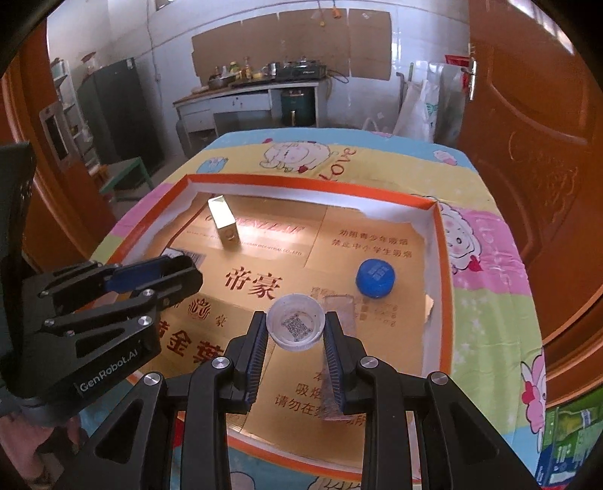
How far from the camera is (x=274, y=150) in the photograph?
0.356m

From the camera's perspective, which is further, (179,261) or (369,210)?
(369,210)

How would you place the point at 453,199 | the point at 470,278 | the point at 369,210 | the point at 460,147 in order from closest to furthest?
the point at 470,278
the point at 369,210
the point at 453,199
the point at 460,147

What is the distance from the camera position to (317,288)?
0.177 m

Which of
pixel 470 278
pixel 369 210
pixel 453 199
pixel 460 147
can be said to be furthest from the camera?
pixel 460 147

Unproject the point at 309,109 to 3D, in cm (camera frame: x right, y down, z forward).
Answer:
(8.8, -104.8, 140.0)

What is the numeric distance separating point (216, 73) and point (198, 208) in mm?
2230

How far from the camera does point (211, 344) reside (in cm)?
15.5

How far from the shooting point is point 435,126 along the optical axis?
1.102m

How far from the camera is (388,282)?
0.526 ft

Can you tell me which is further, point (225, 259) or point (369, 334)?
point (225, 259)

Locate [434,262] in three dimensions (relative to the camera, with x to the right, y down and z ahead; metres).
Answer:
(0.113, 0.004, 0.169)

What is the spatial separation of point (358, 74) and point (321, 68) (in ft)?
1.513

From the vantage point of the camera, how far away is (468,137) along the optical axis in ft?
2.035

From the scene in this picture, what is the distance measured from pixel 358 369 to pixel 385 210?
0.179m

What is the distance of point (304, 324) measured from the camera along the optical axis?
11.5 centimetres

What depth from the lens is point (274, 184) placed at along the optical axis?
0.795 ft

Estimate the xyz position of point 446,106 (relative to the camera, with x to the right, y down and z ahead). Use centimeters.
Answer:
(95.8, -97.5, 102.5)

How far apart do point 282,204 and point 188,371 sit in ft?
0.618

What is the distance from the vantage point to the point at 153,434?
4.0 cm

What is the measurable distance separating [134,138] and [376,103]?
2.446m

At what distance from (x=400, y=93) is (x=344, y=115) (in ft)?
1.737

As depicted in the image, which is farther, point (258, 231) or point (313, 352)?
point (258, 231)
